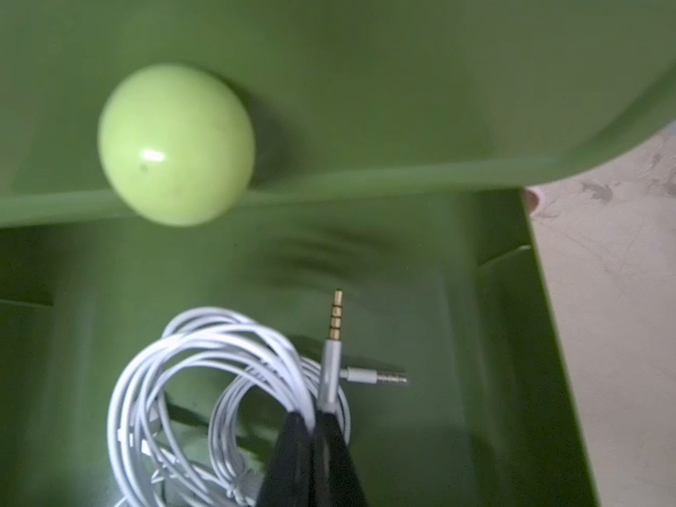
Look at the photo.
Compare the white earphones at (204, 387) with the point at (615, 83): which one is closer to the camera? Return JSON. -> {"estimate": "point at (615, 83)"}
Looking at this photo, what's the depth of the point at (8, 248)? [cm] Return JSON. -> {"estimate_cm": 12.8}
From the camera's point of view, is the point at (632, 479) or the green drawer at (20, 387) farther away? Return JSON. -> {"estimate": "point at (632, 479)"}
How far does the camera sit from the point at (148, 479)? [cm] Return JSON. -> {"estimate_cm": 11.0}
